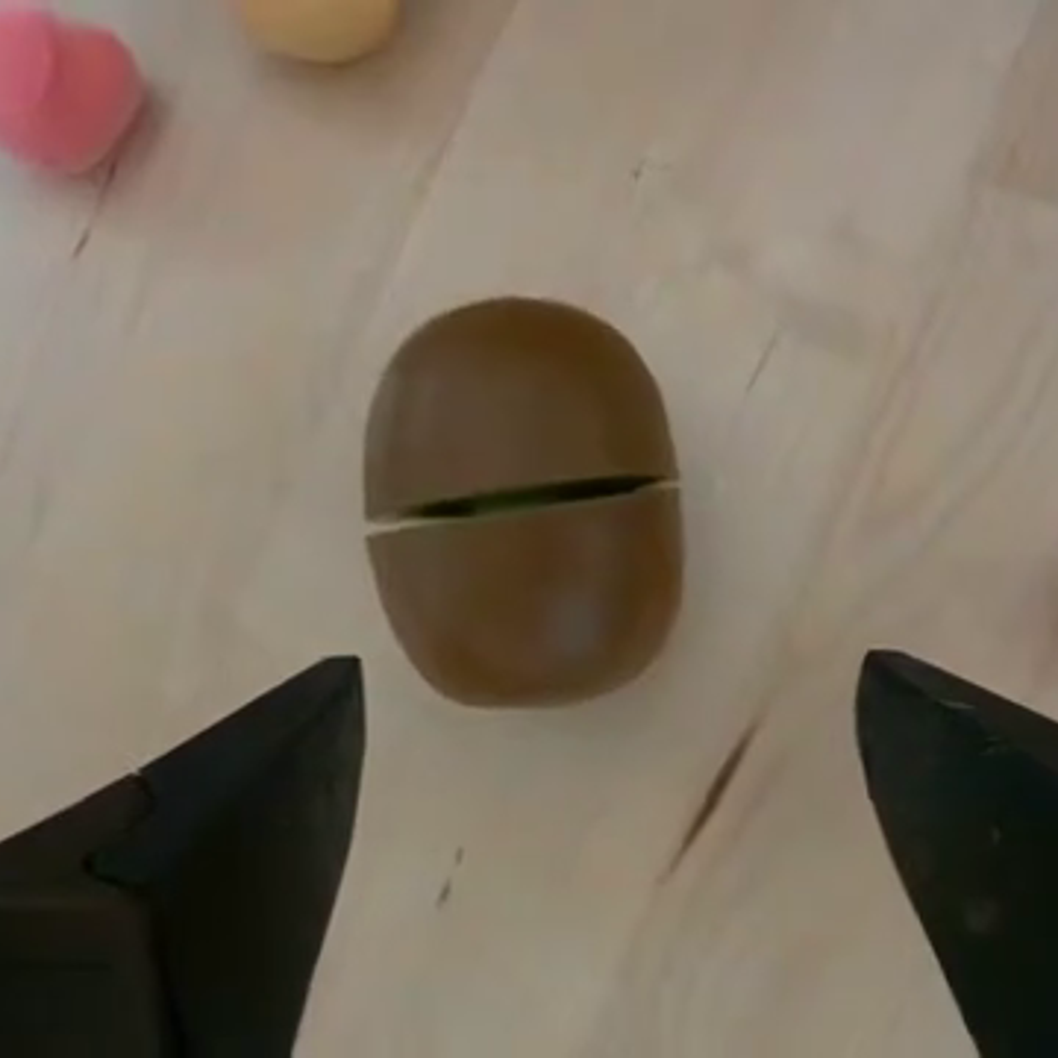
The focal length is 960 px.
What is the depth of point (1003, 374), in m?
0.170
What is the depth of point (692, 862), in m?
0.168
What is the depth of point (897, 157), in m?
0.176
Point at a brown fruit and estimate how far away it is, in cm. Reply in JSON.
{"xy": [515, 445], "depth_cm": 13.6}
